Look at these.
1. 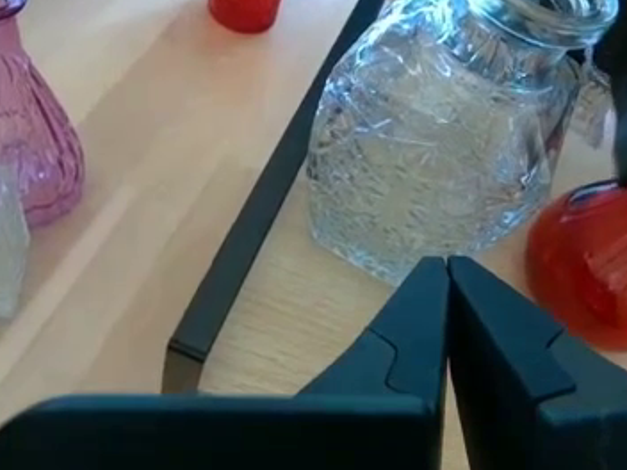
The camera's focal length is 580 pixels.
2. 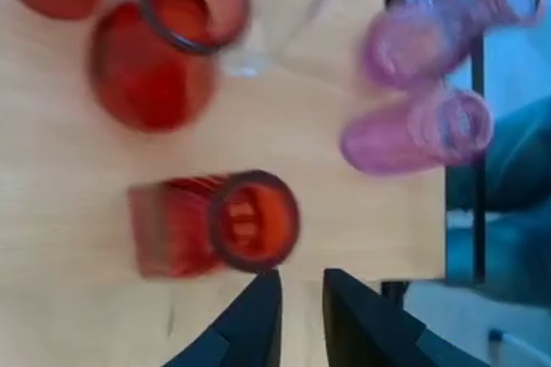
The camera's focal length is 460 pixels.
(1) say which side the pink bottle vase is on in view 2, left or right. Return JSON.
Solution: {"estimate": "right"}
